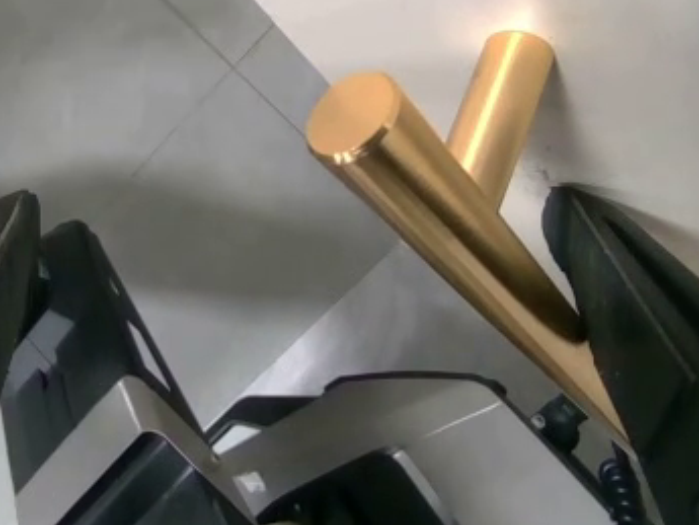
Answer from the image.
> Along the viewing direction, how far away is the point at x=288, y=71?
66.2 cm
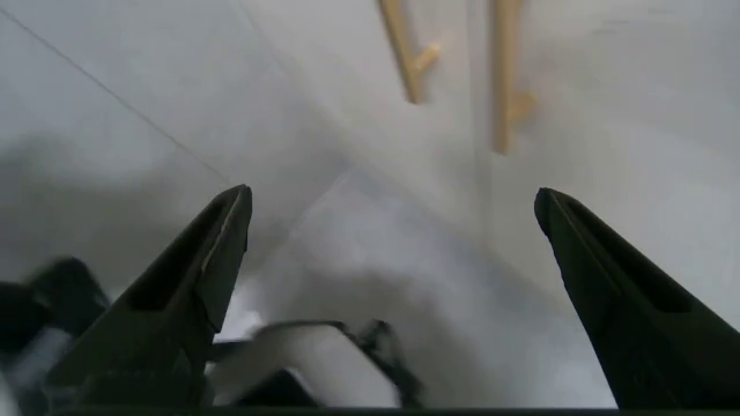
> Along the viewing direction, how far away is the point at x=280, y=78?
63.6 cm
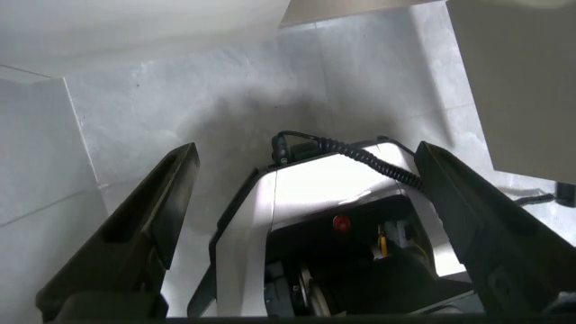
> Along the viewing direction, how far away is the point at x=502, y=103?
56.0 cm
